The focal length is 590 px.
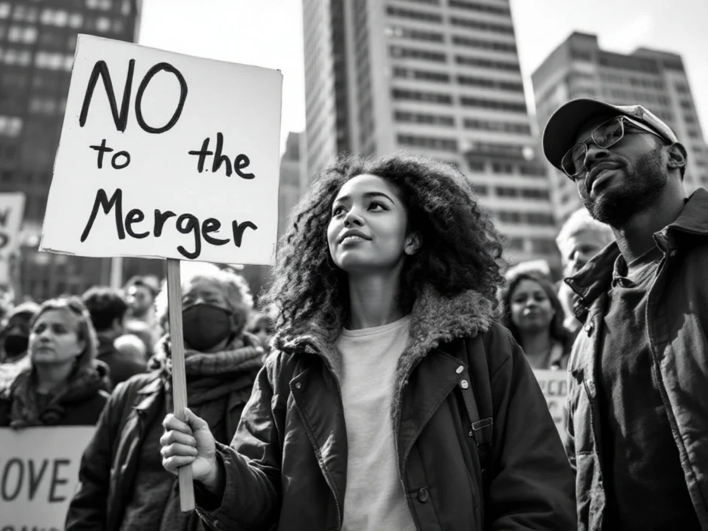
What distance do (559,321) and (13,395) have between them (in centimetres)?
352

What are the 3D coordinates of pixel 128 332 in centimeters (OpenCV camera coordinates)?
(-215, 64, 559)

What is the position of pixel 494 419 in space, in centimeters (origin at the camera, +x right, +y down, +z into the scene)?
(43, 47, 181)

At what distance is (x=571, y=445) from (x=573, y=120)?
1.38 m

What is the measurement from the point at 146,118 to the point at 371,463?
52.0 inches

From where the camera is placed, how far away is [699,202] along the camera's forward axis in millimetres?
2124

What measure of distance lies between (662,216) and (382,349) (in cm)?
122

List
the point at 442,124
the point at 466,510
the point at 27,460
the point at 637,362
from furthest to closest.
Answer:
the point at 442,124 > the point at 27,460 > the point at 637,362 > the point at 466,510

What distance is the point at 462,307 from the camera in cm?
200

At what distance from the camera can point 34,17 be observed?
6419cm

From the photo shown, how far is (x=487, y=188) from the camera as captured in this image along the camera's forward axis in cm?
6364

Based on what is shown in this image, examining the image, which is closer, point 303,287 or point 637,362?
point 637,362

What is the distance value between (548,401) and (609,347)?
160 cm

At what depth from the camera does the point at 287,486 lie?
1.79 m

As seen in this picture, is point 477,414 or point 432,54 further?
point 432,54

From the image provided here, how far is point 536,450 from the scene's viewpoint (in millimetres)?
1723

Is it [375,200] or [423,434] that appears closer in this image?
[423,434]

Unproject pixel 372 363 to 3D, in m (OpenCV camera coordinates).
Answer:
(0.06, 0.33, 2.02)

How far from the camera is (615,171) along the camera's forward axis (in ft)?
7.59

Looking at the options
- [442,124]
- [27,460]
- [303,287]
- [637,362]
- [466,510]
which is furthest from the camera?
[442,124]

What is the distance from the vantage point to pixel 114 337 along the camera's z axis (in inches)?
193

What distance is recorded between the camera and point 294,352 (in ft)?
6.67

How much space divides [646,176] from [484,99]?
70.9 meters
